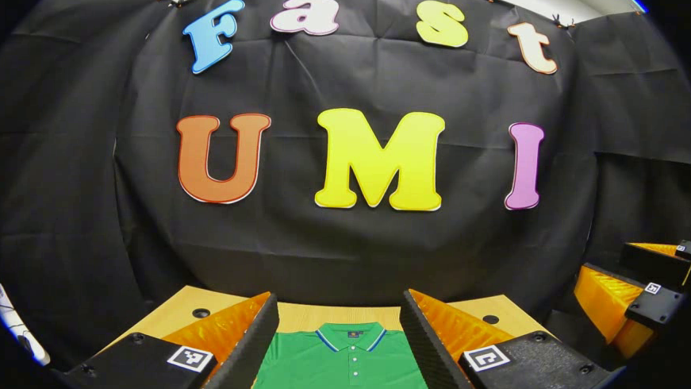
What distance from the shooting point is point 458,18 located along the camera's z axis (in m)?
0.64

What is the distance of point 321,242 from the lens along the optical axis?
2.182 ft

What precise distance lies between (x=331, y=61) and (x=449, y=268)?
0.77 metres

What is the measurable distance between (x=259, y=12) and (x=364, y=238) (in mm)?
930

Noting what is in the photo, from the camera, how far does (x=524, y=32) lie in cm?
61.6

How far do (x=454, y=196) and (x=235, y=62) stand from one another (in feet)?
2.66

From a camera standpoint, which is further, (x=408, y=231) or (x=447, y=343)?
(x=408, y=231)

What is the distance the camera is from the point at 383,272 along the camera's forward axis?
2.204 ft

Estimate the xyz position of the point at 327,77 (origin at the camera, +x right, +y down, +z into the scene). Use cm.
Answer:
(-5.1, -37.4, 64.4)

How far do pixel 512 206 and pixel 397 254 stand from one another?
1.286 feet

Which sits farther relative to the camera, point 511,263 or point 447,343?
point 511,263

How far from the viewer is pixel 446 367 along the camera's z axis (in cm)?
6.5

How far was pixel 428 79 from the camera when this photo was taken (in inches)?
25.44

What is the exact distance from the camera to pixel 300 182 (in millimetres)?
661

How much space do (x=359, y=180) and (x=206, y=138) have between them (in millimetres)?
473

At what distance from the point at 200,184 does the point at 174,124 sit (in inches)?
9.92

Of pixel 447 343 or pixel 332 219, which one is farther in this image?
pixel 332 219

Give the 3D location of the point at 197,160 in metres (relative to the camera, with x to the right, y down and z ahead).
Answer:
(-0.441, -0.113, 0.656)

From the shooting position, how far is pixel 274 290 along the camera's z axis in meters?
0.68

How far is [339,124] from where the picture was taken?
64.4 cm

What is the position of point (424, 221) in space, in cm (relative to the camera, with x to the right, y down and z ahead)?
(21.4, 8.2, 65.7)
